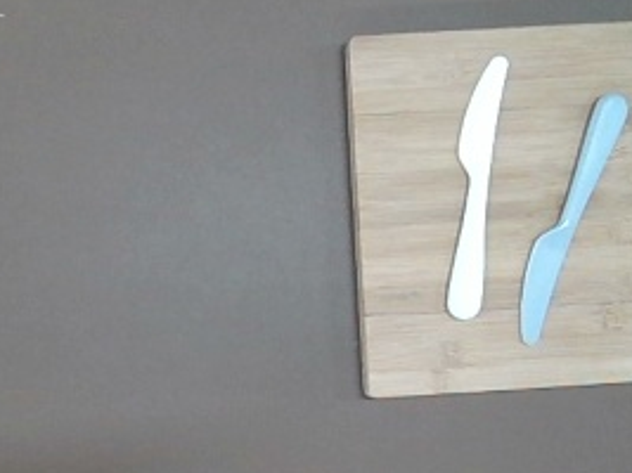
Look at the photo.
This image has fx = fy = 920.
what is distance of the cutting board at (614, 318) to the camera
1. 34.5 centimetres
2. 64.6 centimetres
2

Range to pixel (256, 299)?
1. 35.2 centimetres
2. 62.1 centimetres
2

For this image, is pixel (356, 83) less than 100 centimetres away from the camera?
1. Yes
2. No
1

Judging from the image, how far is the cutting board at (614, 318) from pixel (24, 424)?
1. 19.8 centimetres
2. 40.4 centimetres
2

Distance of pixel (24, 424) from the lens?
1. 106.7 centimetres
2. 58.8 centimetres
2

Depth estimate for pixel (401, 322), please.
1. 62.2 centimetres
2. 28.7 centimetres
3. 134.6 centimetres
1

